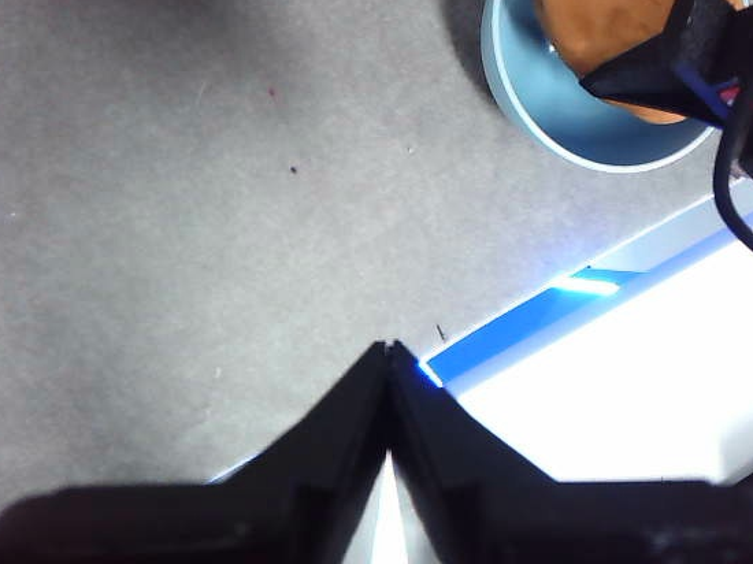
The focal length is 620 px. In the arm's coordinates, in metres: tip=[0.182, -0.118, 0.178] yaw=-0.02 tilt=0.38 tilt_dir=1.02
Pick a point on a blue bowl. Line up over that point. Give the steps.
Blue bowl: at (593, 133)
Where the gripper would land: (315, 289)
Gap right in the picture ≈ 0.132 m
Gap up in the picture ≈ 0.074 m
Picture right, in the arm's axes = (cos(yaw), sin(yaw)) = (cos(-0.02), sin(-0.02)) = (1.000, -0.020)
Picture up, in the arm's axes = (-sin(yaw), cos(yaw)) = (0.020, 1.000)
Move = gap right × picture right + gap up × picture up = 0.132 × (1.000, -0.020) + 0.074 × (0.020, 1.000) = (0.133, 0.071) m
Target = tip + move = (0.182, -0.118) + (0.133, 0.071) = (0.315, -0.047) m
Distance to move = √(0.133² + 0.071²) = 0.151 m
Lined up before the move (within 0.02 m)? 0.151 ≥ 0.02, so no
